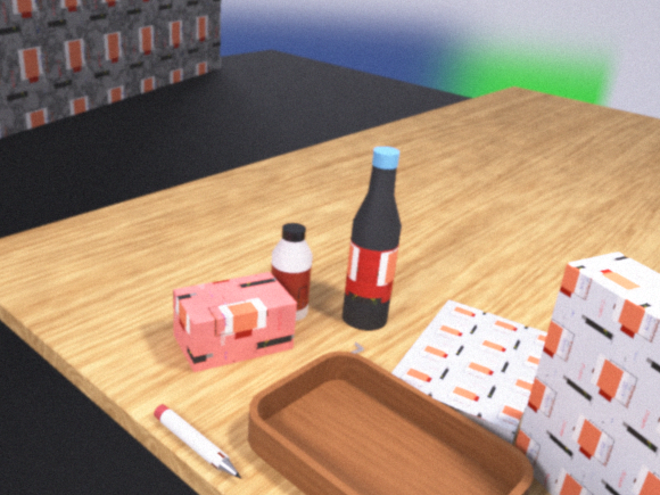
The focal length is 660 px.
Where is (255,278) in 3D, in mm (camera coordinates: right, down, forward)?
(-92, 38, 804)

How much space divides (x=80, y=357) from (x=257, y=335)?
205 millimetres

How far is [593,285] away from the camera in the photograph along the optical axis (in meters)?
0.55

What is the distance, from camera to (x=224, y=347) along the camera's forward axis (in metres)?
0.74

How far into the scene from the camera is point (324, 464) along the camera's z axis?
629 millimetres

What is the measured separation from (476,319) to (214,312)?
13.38 inches

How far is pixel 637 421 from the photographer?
0.53 m

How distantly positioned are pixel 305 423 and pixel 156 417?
15.2 centimetres

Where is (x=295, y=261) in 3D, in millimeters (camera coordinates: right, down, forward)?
(-44, 17, 808)

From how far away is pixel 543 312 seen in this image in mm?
926

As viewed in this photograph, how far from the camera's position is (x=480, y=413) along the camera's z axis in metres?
0.69

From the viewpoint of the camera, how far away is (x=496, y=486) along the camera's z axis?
2.061 feet

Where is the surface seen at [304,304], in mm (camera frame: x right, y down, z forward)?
(-34, 74, 846)

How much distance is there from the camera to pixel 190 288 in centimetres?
76.8

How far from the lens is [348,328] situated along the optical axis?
0.84 m
